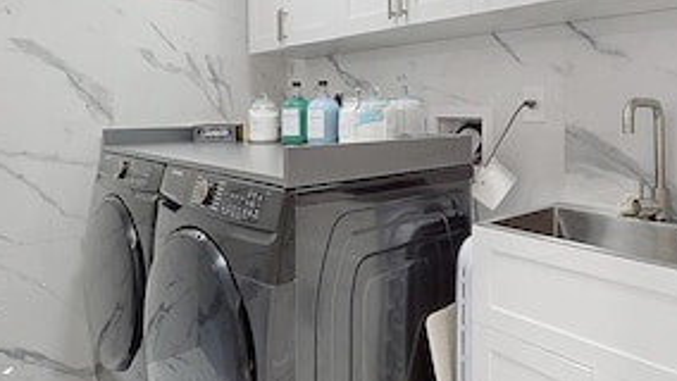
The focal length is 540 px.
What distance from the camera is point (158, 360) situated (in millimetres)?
1590

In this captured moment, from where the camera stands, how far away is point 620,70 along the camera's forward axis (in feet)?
4.97

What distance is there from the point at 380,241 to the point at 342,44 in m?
1.09

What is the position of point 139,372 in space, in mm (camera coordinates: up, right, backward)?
(-587, -659, -1989)

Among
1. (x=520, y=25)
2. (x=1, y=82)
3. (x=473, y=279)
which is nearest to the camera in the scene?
(x=473, y=279)

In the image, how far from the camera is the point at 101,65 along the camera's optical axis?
7.52 ft

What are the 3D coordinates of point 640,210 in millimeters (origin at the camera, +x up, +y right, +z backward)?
(-47, 834, -1462)

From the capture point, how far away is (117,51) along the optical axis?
2319 mm

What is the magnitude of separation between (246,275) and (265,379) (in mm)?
224

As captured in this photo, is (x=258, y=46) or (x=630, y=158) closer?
(x=630, y=158)

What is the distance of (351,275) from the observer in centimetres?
138

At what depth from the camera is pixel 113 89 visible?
7.67ft

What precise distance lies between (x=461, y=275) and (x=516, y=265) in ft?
0.71

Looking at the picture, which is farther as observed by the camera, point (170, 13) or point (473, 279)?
point (170, 13)

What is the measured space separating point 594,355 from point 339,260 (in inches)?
23.1

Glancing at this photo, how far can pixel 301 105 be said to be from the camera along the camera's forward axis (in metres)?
2.15

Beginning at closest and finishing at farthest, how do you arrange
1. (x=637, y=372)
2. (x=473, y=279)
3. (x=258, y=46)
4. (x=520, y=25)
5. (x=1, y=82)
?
(x=637, y=372) → (x=473, y=279) → (x=520, y=25) → (x=1, y=82) → (x=258, y=46)

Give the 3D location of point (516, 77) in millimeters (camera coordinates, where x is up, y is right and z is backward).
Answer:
(399, 620, -1791)

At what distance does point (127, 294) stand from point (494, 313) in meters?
1.18

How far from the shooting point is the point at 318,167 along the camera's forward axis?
128cm

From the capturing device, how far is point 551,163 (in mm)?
1732

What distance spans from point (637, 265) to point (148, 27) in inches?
83.9

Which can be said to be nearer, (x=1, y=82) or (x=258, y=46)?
(x=1, y=82)
